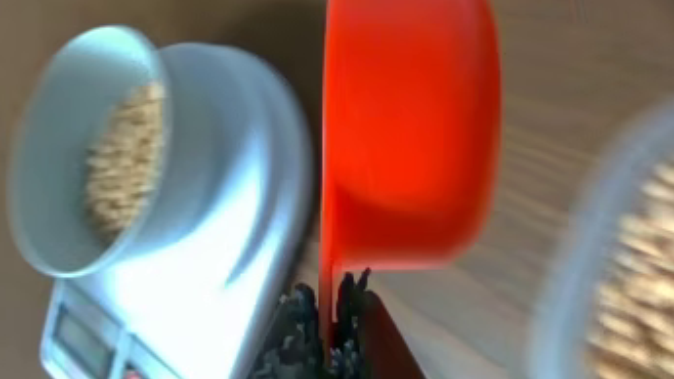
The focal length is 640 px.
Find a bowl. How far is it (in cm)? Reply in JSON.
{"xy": [108, 63], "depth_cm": 32.9}
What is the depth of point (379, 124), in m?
0.090
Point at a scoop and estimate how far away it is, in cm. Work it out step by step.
Location: (411, 63)
Edges: (324, 144), (496, 148)
Apparent span = sqrt((496 - 324)**2 + (148 - 144)**2) = 172 px
Physical span ~ 2.5 cm
Depth = focal length * physical span / apparent span = 640 * 2.5 / 172 = 9.3 cm
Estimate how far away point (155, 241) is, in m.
0.285
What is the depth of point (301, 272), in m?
0.309
